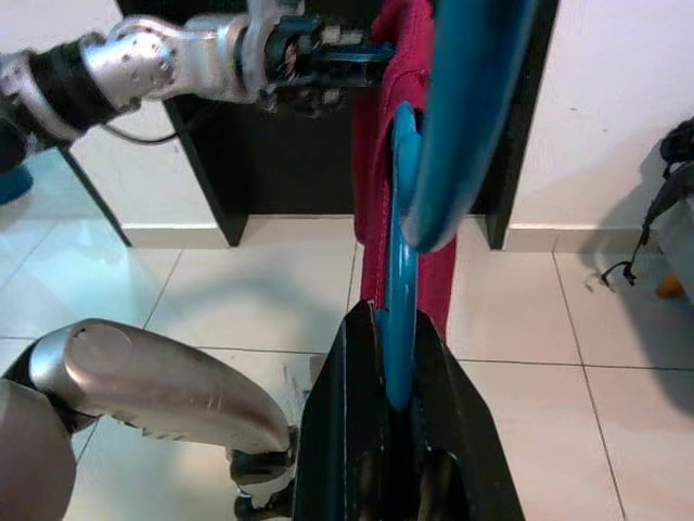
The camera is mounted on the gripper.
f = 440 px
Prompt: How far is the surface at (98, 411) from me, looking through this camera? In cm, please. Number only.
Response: 35.7

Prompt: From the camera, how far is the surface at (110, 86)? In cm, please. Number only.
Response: 31.3

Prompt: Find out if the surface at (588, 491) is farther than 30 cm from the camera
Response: yes

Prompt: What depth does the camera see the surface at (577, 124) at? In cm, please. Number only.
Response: 91.6

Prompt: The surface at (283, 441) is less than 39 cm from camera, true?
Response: no

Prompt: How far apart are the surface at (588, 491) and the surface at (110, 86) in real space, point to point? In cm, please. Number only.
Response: 99.4

